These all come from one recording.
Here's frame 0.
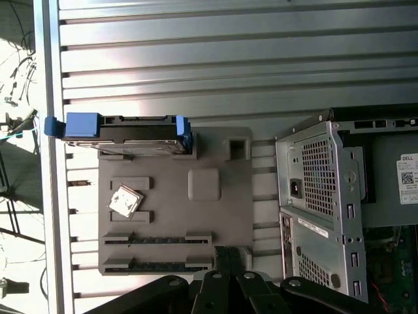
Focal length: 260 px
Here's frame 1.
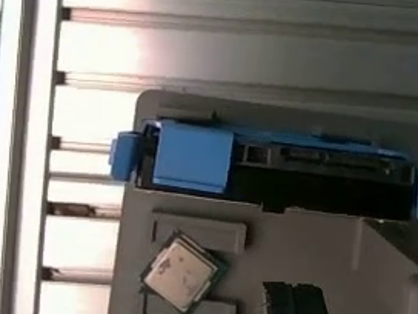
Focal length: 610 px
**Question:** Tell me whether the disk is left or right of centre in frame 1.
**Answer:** Right

